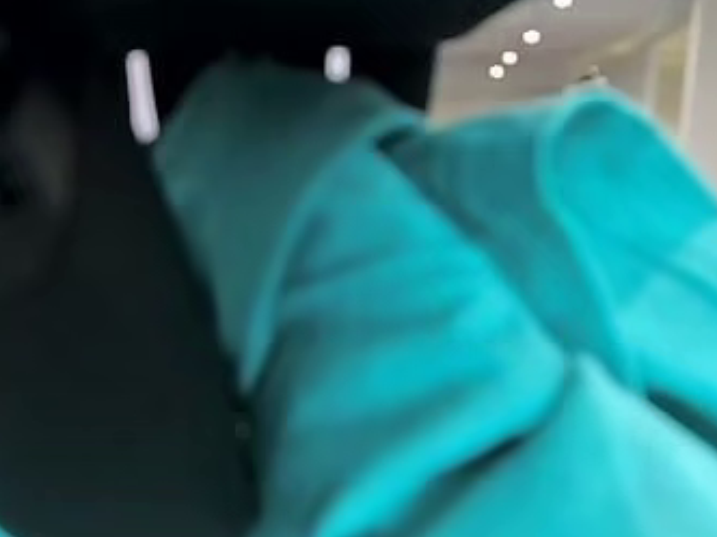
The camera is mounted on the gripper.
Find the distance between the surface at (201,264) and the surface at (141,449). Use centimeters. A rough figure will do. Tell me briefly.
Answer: Around 2 cm, point to point.
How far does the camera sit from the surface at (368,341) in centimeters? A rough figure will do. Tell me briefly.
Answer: The depth is 7 cm.
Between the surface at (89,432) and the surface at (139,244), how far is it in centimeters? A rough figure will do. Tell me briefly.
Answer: I'd say 2 cm.
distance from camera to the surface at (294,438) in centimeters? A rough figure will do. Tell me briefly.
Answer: Its depth is about 7 cm.
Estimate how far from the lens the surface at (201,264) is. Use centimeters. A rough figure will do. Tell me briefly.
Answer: It's roughly 7 cm from the lens.
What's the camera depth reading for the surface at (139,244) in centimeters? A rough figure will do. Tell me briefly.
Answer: Its depth is about 6 cm.
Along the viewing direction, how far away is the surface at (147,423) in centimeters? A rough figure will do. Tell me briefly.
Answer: Depth: 7 cm.
